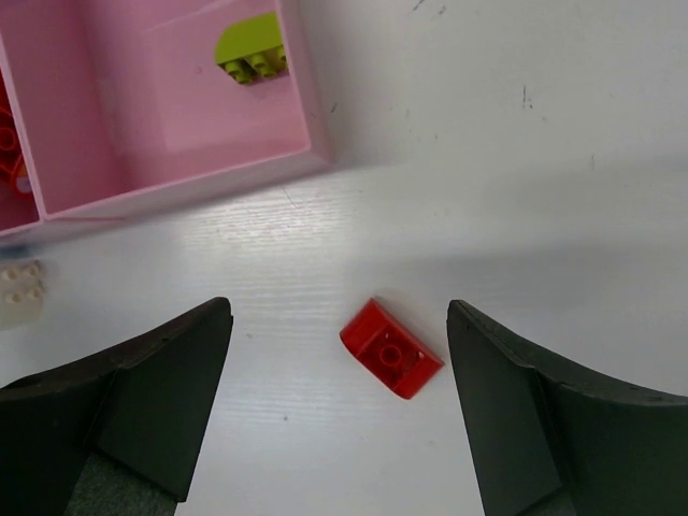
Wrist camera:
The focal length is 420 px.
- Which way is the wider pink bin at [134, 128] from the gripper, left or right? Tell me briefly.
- Left, as far as I can tell.
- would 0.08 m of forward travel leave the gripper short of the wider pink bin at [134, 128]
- Yes
